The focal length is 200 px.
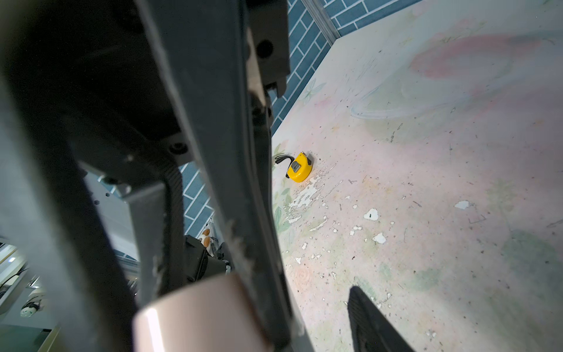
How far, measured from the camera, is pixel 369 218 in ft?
0.947

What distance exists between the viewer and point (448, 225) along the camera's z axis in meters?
0.219

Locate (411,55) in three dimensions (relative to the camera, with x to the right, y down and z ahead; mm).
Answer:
(249, -240, 393)

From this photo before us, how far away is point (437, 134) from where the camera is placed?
0.277 meters

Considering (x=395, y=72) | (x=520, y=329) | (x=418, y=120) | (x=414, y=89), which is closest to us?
(x=520, y=329)

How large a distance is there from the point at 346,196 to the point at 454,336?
0.658 feet

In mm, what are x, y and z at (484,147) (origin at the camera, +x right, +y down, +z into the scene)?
(230, -40, 230)

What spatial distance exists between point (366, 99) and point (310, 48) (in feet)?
1.438

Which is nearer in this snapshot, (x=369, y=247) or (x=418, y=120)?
(x=369, y=247)

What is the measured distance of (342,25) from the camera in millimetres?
694

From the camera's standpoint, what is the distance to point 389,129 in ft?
1.121

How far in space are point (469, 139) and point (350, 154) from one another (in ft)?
0.556

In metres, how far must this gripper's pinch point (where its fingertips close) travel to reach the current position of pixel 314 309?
0.225

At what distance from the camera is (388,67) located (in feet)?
1.392

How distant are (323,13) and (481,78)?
0.614 metres

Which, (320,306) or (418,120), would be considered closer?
(320,306)

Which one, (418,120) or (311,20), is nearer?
(418,120)

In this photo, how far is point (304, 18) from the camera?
27.27 inches

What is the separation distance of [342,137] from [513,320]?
1.097 feet

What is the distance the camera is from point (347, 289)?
0.263 m

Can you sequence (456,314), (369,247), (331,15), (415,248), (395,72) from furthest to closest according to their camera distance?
(331,15) > (395,72) > (369,247) > (415,248) > (456,314)

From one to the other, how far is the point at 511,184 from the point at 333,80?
476 mm

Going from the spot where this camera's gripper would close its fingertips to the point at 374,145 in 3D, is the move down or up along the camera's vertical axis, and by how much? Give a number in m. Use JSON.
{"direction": "up", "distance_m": 0.113}

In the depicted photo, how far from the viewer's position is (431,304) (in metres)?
0.198

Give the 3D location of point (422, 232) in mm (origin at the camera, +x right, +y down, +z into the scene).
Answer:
(160, 53, 233)

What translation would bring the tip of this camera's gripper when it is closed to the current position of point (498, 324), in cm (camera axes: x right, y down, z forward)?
(17.7, 5.8, 6.8)
